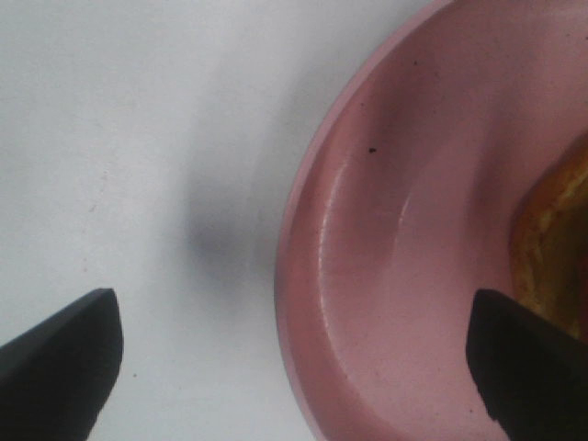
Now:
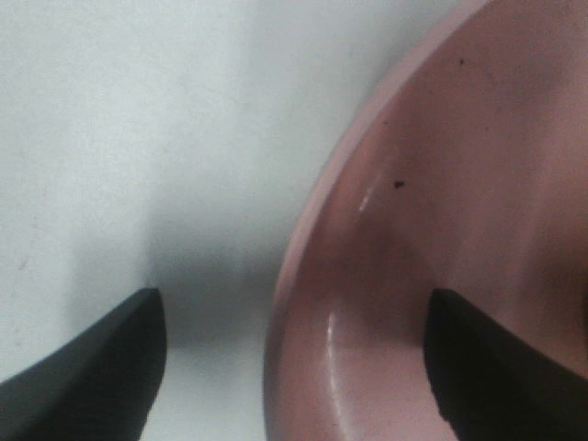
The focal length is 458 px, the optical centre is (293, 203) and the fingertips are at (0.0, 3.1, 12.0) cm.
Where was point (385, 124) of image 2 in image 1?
[360, 104]
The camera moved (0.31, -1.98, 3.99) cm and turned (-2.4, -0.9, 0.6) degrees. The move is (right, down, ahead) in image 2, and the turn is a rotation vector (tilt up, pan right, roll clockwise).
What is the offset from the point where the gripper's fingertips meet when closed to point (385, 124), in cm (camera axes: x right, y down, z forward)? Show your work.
Same point in image 1: (360, 104)
Lens distortion: small
With the camera's turn undone = (360, 104) rotated by (2.4, 0.9, -0.6) degrees = (367, 83)
Shift in y = 83 − 124 = -41 px
Pixels from centre = 83 − 203 = -120 px
Depth = (focal length × move down − pixels from centre × move ahead) / shift = (458 × (-1.98) − (-120) × 3.99) / (-41) = (-906.84 − (-478.8)) / (-41) = -428.04 / (-41) = 10.4 cm
Right of the camera = (x − centre x) × depth / focal length = (385 − 293) × 10.4 / 458 = 2.1 cm
Down from the camera = (y − centre y) × depth / focal length = (124 − 203) × 10.4 / 458 = -1.8 cm
From the fingertips = (right, down, depth) − fingertips = (2.1, -1.8, 10.4) − (0.0, 3.1, 12.0) = (2.1, -4.9, -1.6) cm
Would closing now pinch that exact spot? no
